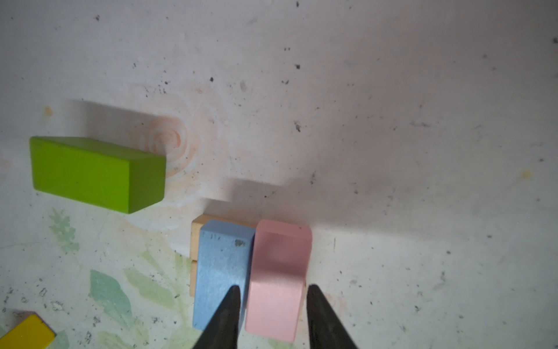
**Sweeping a ruler's edge top-to-bottom across the picture, which object does it meet first, the green brick @ [101, 173] or the pink brick @ [282, 240]?**
The green brick.

**If the green brick @ [101, 173] rolls and bumps the pink brick @ [282, 240], does the pink brick @ [282, 240] get pushed right or left as the camera sees it?**
Right.

**Suppose the green brick @ [101, 173] stays put and the pink brick @ [282, 240] gets nudged away from it. Seen from the camera, does the pink brick @ [282, 240] slide right or left?**
Right.

**Which of the pink brick @ [282, 240] or the green brick @ [101, 173] leaves more empty space between itself and the bottom of the image?**
The green brick.

